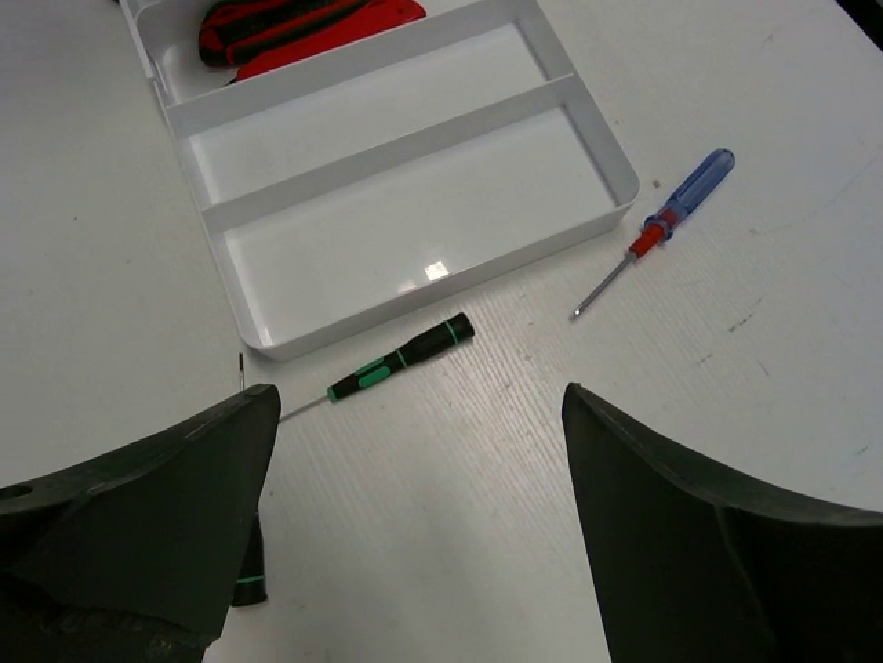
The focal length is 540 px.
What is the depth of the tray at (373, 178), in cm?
37.4
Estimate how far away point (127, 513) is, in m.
0.080
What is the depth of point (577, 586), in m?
0.313
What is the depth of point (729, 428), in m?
0.337
